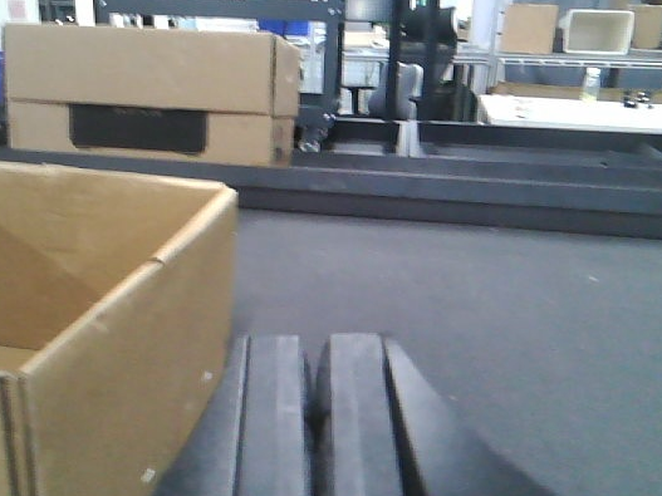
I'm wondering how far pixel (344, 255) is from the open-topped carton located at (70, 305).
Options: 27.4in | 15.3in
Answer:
15.3in
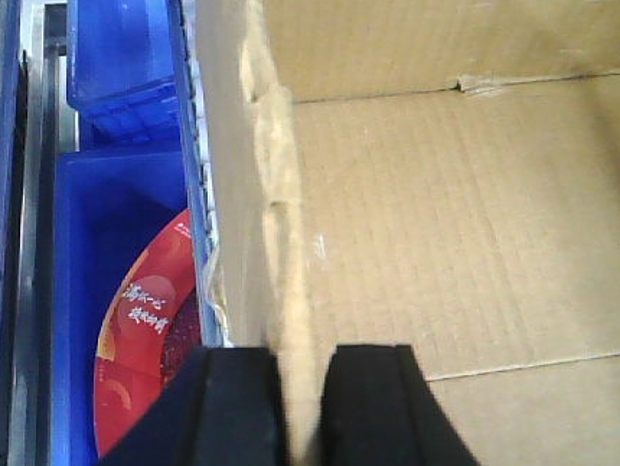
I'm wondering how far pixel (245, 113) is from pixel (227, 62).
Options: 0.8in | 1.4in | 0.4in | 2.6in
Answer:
1.4in
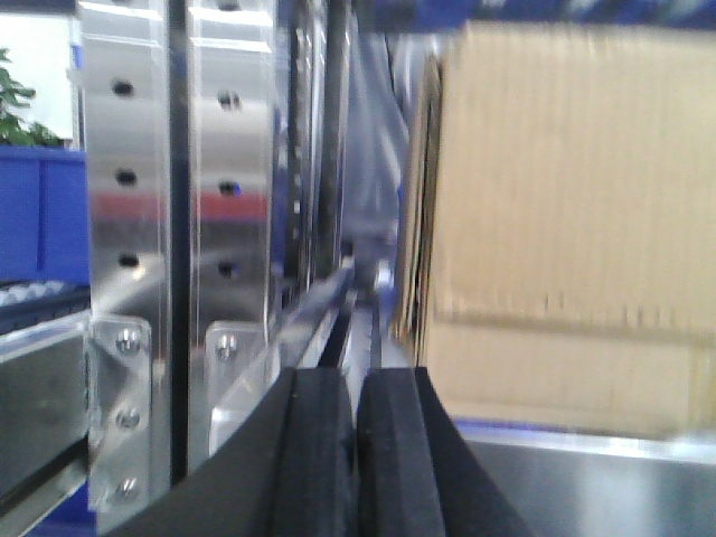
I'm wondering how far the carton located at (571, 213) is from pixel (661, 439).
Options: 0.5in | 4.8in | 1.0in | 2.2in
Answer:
4.8in
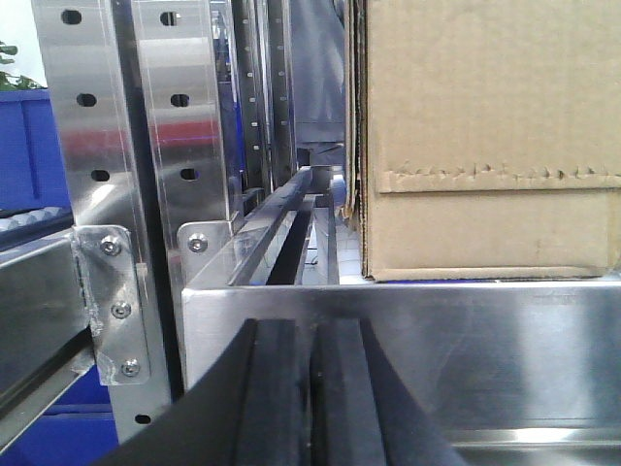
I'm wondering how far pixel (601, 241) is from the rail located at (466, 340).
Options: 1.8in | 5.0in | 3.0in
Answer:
3.0in
